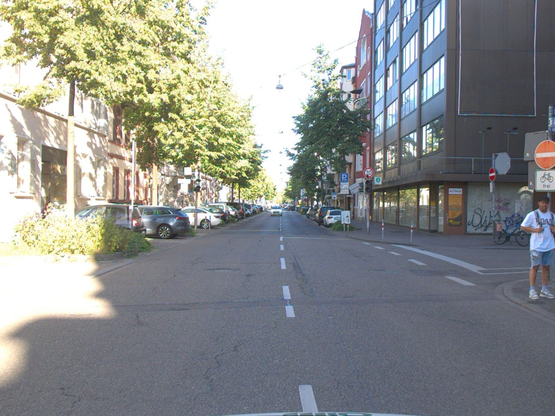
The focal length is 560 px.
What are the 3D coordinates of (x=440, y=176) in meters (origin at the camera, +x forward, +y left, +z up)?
(28.42, -8.34, 1.52)

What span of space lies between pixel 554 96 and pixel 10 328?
1152 inches

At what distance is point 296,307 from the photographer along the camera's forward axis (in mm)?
8487

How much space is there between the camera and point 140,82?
91.4ft

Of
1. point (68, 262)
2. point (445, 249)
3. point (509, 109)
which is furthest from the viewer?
point (509, 109)

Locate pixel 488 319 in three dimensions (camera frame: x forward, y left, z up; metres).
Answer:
(7.75, -2.96, -1.49)

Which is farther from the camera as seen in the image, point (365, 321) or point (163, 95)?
point (163, 95)

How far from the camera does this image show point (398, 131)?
135ft

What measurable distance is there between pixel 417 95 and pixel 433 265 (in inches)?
930

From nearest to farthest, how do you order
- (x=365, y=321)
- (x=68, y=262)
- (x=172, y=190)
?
1. (x=365, y=321)
2. (x=68, y=262)
3. (x=172, y=190)

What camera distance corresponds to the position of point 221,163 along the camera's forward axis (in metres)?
45.1

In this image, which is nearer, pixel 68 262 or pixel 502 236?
pixel 68 262

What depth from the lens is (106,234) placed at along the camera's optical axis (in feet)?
53.9

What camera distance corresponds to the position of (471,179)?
28.4 m

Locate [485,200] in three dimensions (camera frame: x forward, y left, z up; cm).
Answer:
(2919, -1100, 39)

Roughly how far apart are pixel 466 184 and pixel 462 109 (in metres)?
3.80

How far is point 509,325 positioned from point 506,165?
17.9 meters

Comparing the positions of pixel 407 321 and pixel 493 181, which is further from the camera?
pixel 493 181

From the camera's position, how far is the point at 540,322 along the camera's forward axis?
7.72 meters

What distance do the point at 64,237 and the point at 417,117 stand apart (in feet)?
84.5

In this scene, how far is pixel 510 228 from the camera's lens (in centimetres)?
2391

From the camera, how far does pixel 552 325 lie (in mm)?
7501

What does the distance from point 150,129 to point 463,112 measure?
55.1 feet
